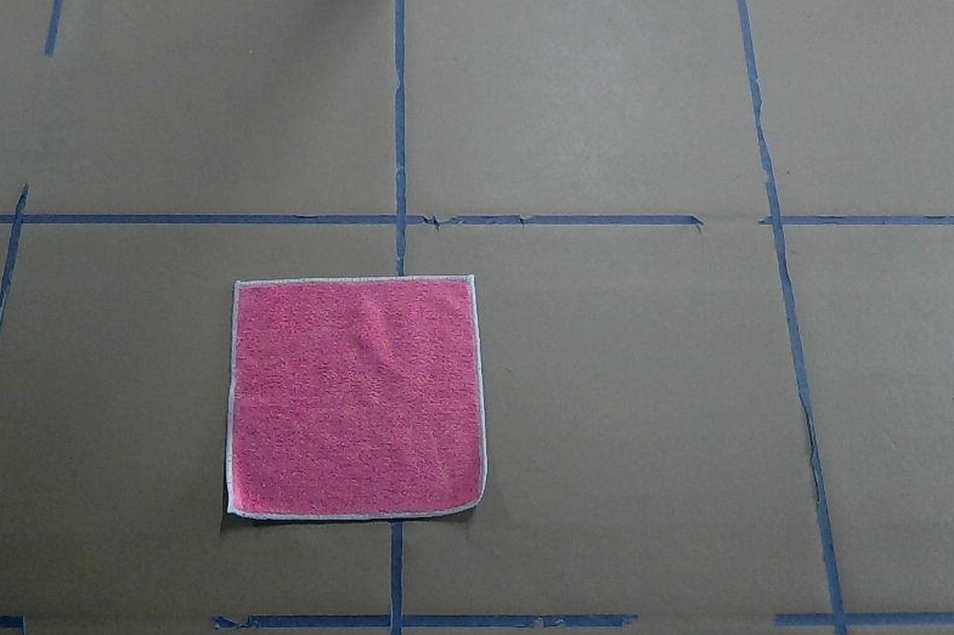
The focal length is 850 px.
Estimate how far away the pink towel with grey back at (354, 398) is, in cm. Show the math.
Actual span ~ 23.9 cm
Opposite edges: (351, 278), (357, 517)
Span in pixels = sqrt((357 - 351)**2 + (517 - 278)**2) = 239 px
Depth = focal length * actual span / span in pixels = 850 * 23.9 / 239 = 85.0 cm
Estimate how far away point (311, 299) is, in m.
0.86
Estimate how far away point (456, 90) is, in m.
0.96
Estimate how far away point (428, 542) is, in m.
0.78
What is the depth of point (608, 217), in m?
0.90
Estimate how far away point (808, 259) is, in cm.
88.7
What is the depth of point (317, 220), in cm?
89.6
